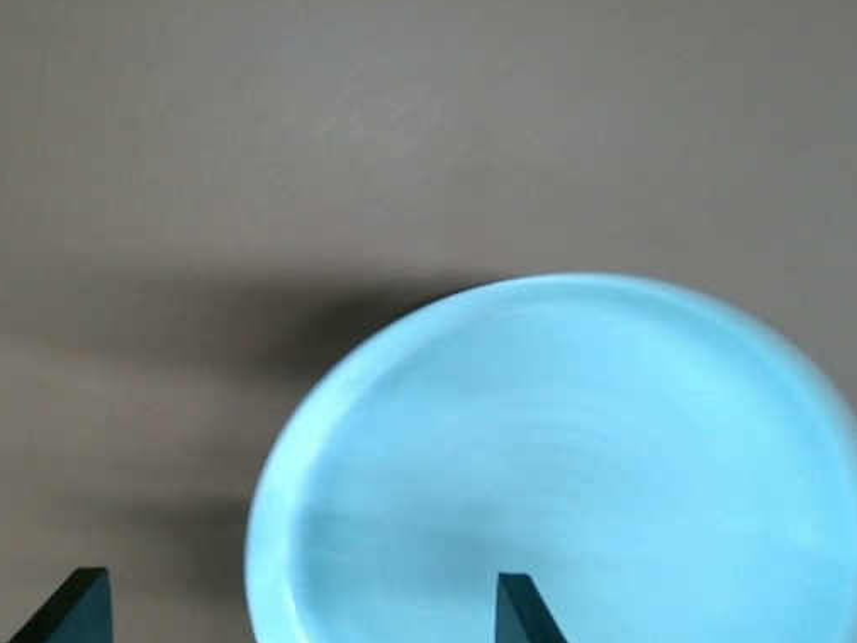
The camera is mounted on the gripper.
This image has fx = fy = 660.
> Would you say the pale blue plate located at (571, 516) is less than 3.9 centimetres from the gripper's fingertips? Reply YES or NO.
NO
